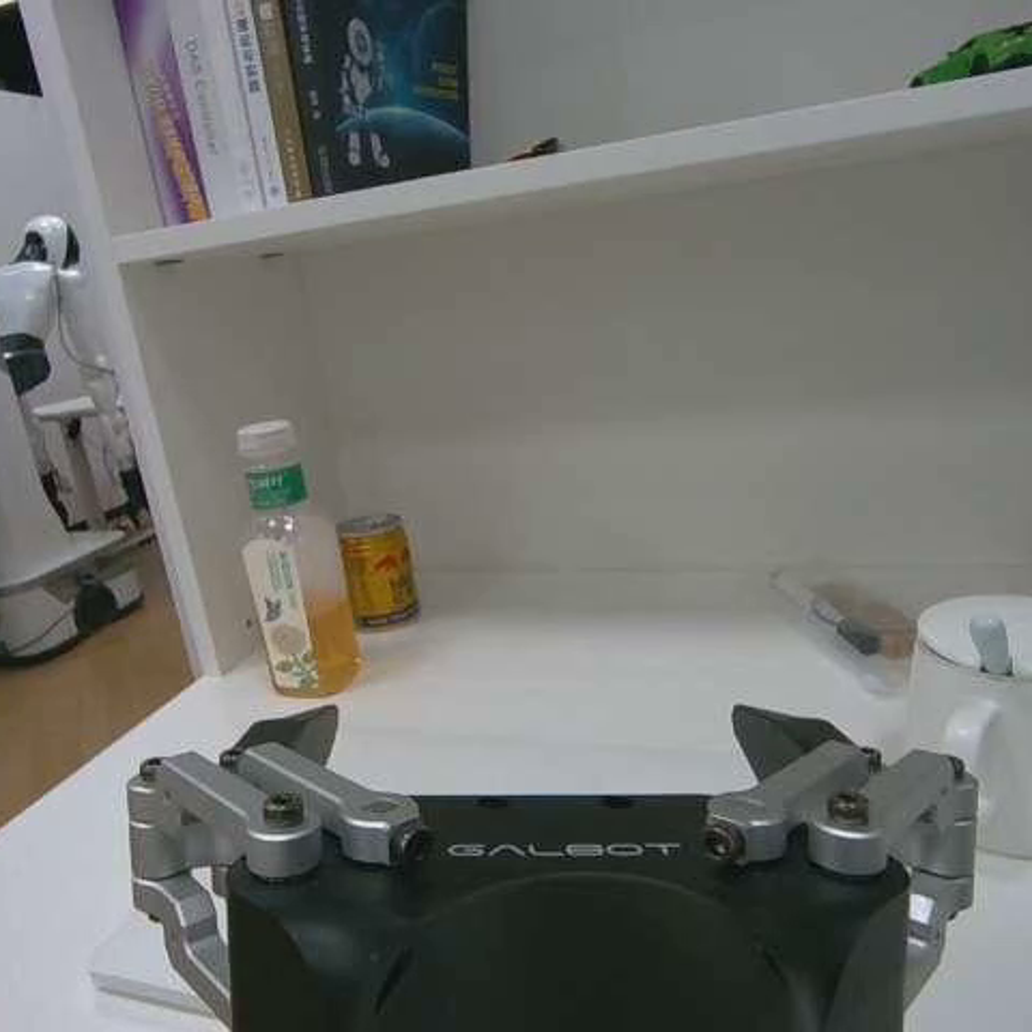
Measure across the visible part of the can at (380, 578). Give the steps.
True size ≈ 9.5 cm
Edge pixels: (370, 517), (389, 625)
Size in the image = √((389 − 370)² + (625 − 517)²) = 110 px
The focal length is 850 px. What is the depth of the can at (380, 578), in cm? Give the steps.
Distance from the camera = focal length × true size ÷ size in the image = 850 × 9.5 ÷ 110 = 73.4 cm
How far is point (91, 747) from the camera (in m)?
2.155
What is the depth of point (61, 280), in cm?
286.9
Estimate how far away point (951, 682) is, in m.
0.380
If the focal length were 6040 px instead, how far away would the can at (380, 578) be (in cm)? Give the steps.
Distance from the camera = focal length × true size ÷ size in the image = 6040 × 9.5 ÷ 110 = 521.6 cm
